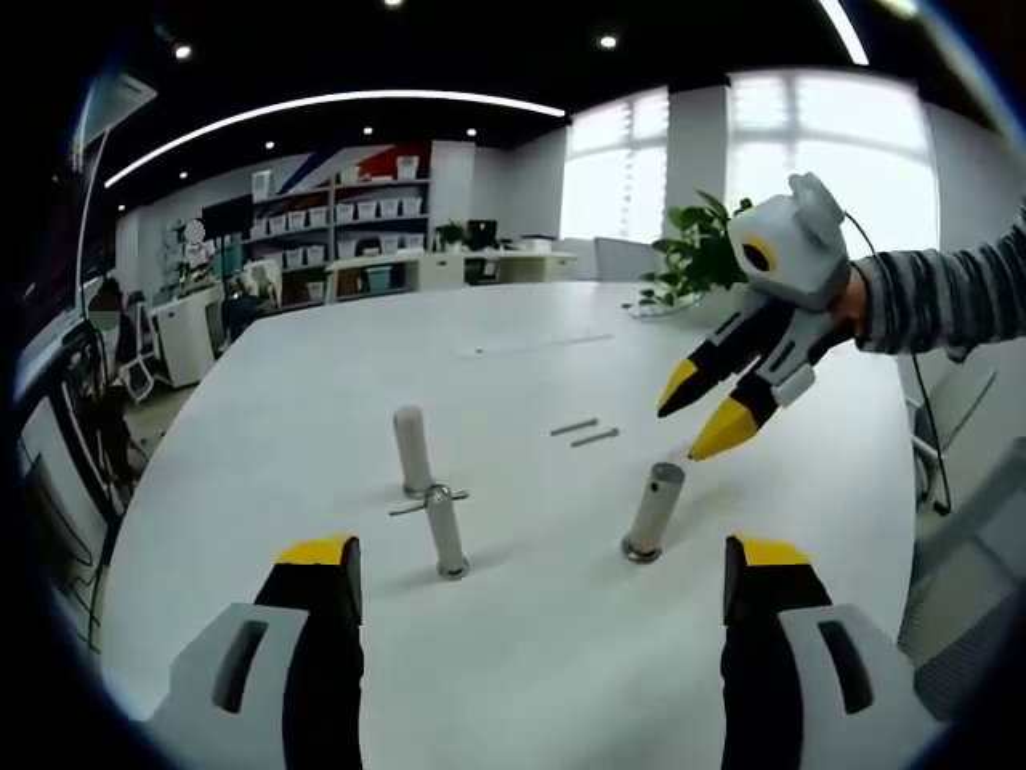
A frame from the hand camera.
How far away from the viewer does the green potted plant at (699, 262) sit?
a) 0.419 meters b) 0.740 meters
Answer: b
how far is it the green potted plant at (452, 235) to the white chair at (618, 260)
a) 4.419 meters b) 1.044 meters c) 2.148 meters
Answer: c
